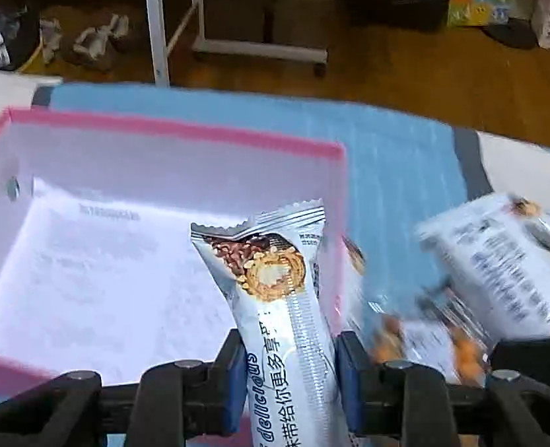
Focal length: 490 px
Estimate depth: point (448, 157). I need it in cm. Return JSON. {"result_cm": 52.0}
What distance is point (5, 255) from the camera at? I need it in cm. Return JSON. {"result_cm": 40.2}
Is point (366, 175) further away from the camera than point (80, 262)? Return JSON. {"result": true}
Say the depth of point (164, 354). I need it in cm. Return JSON. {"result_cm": 36.6}
What's the length of the vector from point (448, 157) to point (494, 179)? I need it in cm. Return JSON. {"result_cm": 5.8}
